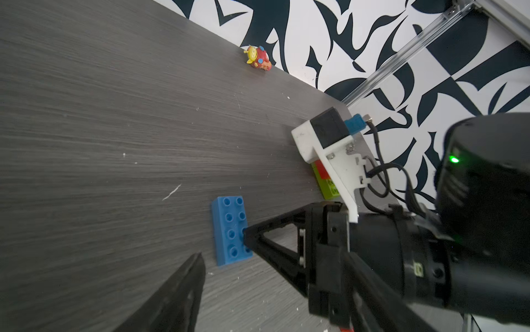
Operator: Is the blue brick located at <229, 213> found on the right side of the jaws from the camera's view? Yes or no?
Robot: no
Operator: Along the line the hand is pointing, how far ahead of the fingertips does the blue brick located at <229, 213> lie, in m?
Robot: 0.093 m.
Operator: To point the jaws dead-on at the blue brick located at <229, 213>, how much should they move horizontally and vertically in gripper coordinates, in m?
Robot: 0.044 m left, 0.052 m down.
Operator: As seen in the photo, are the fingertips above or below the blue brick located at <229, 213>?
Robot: Below.
